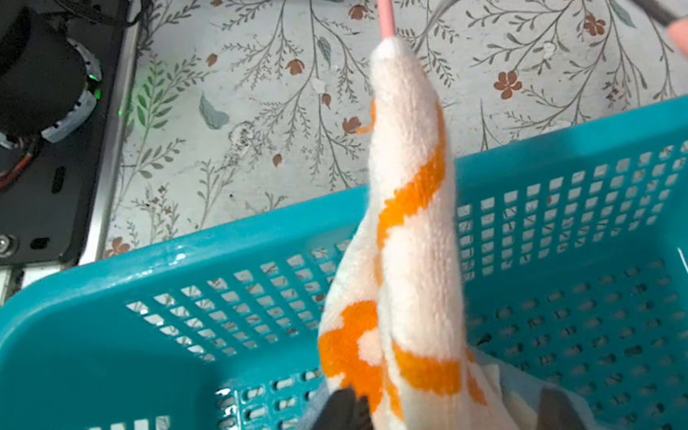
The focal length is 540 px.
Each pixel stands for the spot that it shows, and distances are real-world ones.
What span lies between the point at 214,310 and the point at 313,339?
0.067m

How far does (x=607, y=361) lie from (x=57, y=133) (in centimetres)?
34.4

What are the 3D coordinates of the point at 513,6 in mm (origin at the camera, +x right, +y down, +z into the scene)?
(118, -136, 352)

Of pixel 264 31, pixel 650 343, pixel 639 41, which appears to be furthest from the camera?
pixel 264 31

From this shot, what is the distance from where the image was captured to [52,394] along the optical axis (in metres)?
0.251

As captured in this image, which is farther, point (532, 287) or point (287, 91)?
point (287, 91)

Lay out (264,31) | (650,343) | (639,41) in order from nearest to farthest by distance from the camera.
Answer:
(650,343), (639,41), (264,31)

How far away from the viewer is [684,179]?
24.5 centimetres

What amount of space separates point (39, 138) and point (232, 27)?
0.130 metres

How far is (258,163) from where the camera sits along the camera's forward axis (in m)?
0.355

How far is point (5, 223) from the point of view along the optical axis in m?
0.361

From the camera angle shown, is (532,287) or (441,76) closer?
(532,287)

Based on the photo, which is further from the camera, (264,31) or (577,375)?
(264,31)

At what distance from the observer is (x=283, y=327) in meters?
0.297

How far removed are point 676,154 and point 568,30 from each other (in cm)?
14.8

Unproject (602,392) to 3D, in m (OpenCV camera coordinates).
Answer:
(0.137, 0.086, 0.283)

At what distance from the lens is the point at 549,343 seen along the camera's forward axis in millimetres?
294

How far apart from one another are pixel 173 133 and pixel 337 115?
0.105 meters

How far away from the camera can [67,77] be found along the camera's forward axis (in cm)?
34.6

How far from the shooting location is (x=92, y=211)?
0.361 meters

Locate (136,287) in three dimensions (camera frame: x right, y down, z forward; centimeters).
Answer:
(-7.6, 2.3, 23.5)

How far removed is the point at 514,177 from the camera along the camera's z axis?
0.218 metres

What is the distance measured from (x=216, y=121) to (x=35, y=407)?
177 millimetres
